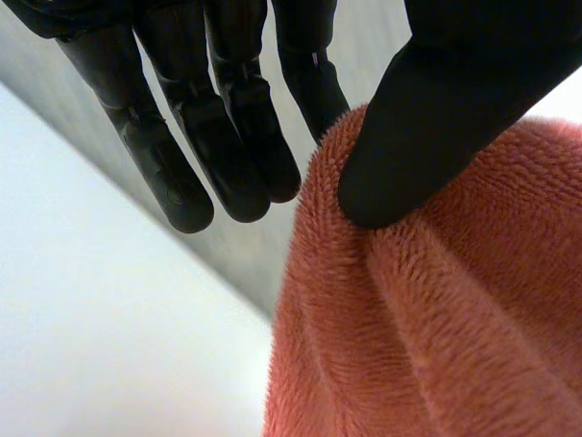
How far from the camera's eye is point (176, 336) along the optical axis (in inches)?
21.30

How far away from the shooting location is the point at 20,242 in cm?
45.0

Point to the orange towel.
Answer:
(443, 328)

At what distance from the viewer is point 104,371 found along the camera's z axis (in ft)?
1.53

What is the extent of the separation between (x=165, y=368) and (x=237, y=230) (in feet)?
0.71

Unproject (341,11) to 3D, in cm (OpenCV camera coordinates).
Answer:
(6.4, -26.2, 47.8)

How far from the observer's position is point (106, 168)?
506mm

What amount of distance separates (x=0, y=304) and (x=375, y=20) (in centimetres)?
56.3

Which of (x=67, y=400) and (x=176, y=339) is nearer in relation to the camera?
(x=67, y=400)

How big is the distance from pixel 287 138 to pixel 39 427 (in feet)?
1.47

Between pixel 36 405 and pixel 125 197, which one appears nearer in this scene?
pixel 36 405

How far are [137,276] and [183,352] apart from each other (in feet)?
0.42

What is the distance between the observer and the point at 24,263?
17.59 inches

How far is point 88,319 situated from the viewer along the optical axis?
1.559 ft

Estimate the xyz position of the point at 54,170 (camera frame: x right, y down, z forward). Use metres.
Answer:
(-0.310, -0.063, 0.490)

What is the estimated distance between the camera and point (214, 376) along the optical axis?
1.832 ft

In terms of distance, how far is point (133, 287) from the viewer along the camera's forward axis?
523 millimetres
